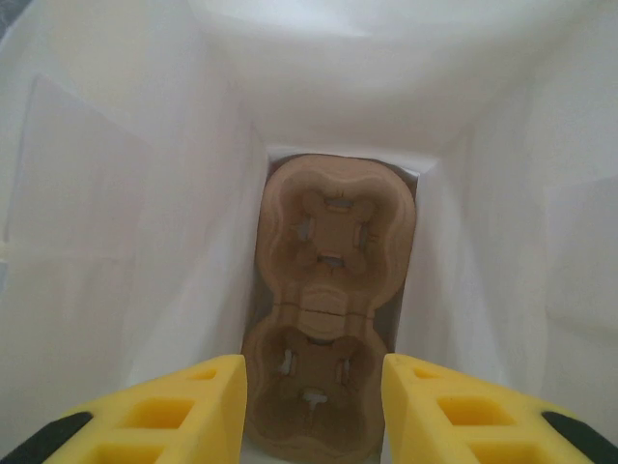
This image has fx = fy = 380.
Give me the depth of point [448, 399]. Use inches.
Answer: approximately 2.7 in
Depth to point [557, 415], please. Use inches.
Answer: approximately 2.5 in
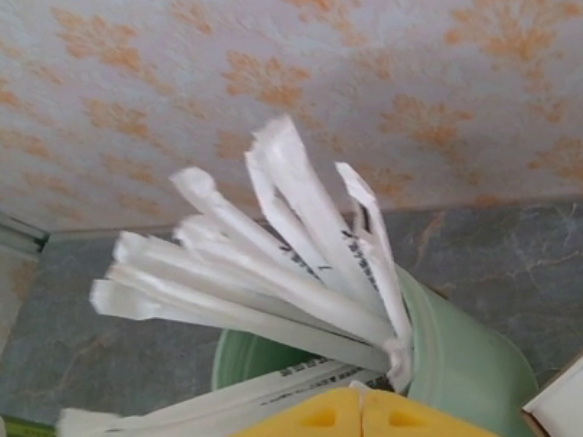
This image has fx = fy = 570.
Give me the depth of point [158, 290]. Use inches.
Answer: approximately 9.8 in
Depth to point [309, 381], please. Use inches.
Answer: approximately 10.1 in
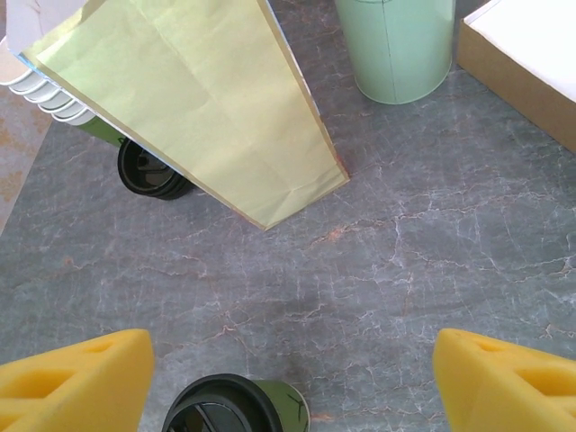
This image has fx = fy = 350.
Give me the depth of point [271, 356]. Use inches.
Answer: approximately 13.5 in
Depth to point [92, 105], please. Use inches.
Answer: approximately 7.3 in
